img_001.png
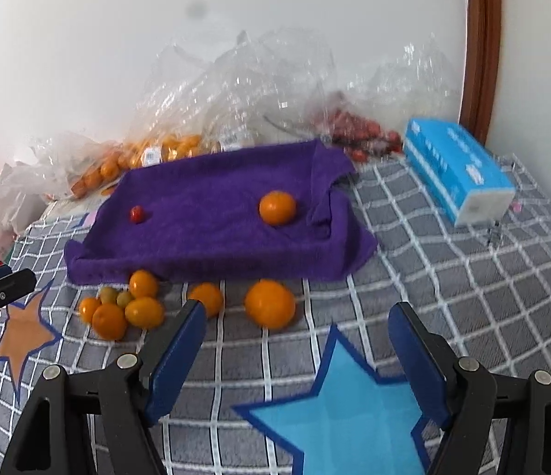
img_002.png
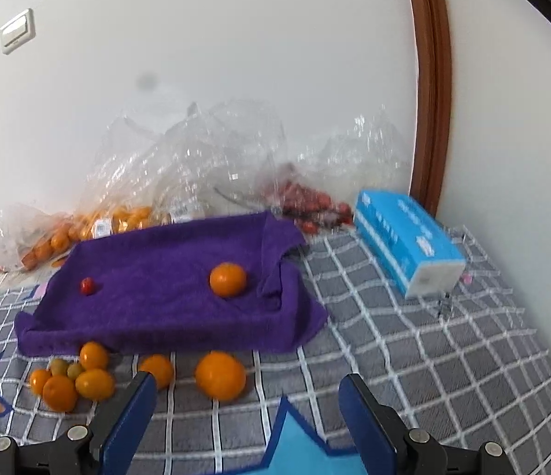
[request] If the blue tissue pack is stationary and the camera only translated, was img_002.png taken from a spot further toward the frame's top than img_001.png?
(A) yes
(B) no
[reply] (A)
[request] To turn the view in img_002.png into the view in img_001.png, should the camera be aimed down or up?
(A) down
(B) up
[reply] (A)
